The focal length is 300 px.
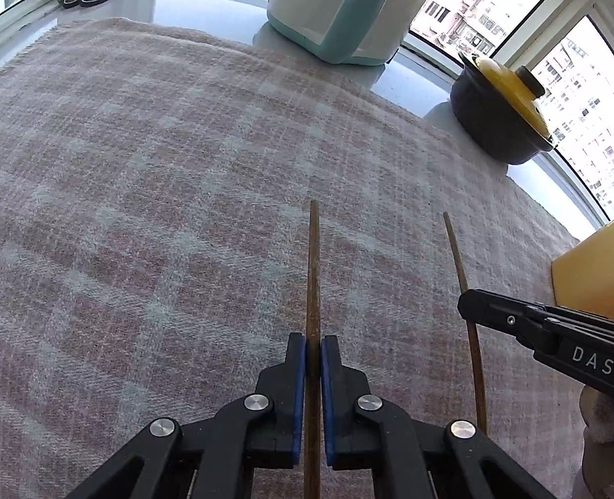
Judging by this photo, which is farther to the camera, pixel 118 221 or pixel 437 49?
pixel 437 49

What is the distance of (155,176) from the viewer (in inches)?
6.06

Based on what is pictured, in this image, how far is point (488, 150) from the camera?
12.98 inches

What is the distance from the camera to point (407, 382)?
153mm

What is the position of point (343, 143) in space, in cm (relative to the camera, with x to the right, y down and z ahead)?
(2.7, -8.1, 22.0)

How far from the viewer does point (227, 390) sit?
0.397 ft

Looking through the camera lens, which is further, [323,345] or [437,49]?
[437,49]

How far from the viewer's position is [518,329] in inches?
4.83

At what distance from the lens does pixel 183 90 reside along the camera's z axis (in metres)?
0.19

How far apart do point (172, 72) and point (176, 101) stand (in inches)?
1.64

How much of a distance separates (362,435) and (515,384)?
19.8 centimetres

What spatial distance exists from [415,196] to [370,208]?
0.163ft

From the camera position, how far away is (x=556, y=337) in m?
0.09

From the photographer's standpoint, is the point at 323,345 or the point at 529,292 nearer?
the point at 323,345

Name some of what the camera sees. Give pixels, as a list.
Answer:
- chopstick (312, 271)

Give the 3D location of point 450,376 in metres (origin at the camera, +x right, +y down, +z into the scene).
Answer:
(0.092, 0.080, 0.165)

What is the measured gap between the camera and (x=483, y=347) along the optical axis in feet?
0.60

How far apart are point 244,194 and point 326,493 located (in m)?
0.17
